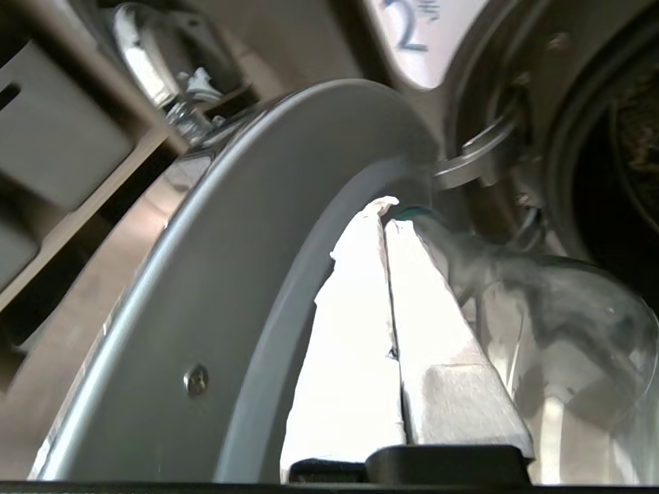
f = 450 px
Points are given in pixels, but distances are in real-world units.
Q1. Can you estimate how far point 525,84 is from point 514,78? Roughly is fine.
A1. approx 1 centimeter

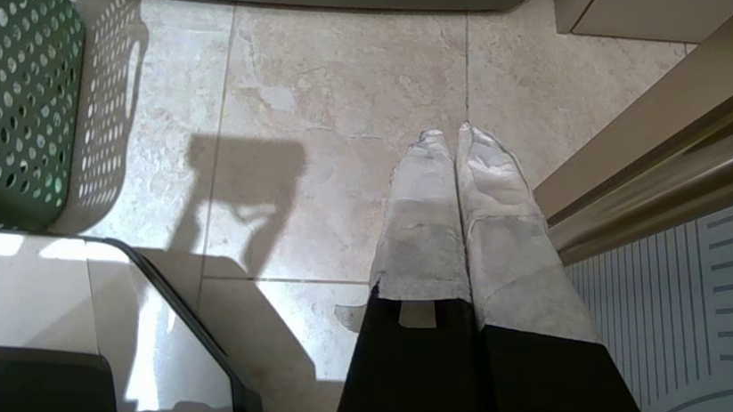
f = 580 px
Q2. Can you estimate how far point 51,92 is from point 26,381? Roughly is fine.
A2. approx 36 centimeters

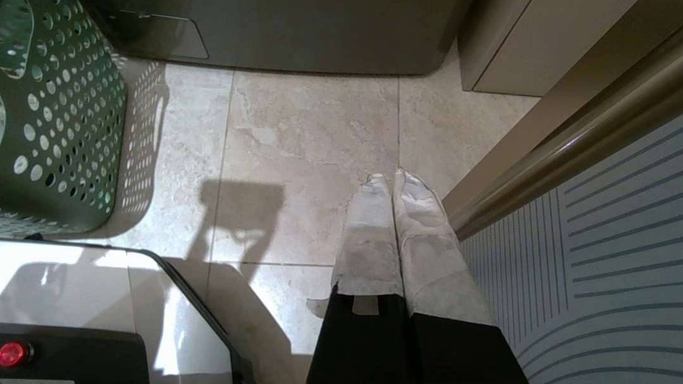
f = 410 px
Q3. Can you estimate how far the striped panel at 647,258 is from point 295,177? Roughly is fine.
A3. approx 62 centimeters

